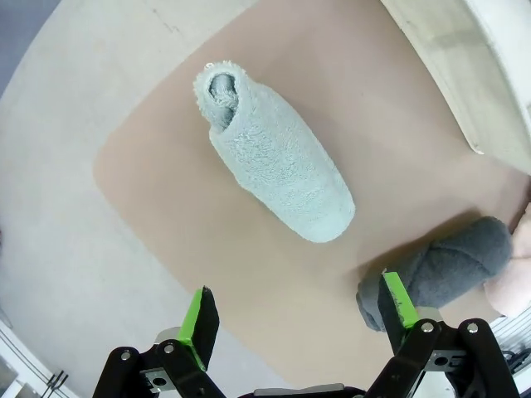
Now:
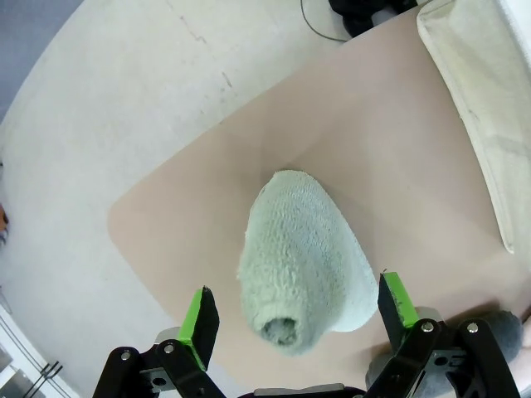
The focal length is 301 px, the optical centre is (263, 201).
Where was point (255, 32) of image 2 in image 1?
[225, 16]
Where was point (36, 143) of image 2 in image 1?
[22, 148]
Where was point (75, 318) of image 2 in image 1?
[75, 322]
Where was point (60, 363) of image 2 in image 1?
[65, 372]
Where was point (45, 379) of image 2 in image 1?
[52, 390]
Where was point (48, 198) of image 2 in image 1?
[38, 202]
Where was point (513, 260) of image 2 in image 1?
[484, 161]
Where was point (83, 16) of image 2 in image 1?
[60, 20]
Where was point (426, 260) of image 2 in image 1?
[394, 164]
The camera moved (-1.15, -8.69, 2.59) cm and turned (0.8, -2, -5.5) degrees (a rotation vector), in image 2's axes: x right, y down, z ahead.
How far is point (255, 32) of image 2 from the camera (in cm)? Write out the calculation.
Match in image 1: (225, 16)
Lens distortion: too large to triangulate
Estimated depth ≈ 101.7 cm
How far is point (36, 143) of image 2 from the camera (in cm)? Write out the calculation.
Match in image 1: (22, 148)
Lens distortion: too large to triangulate
Estimated depth ≈ 139.8 cm
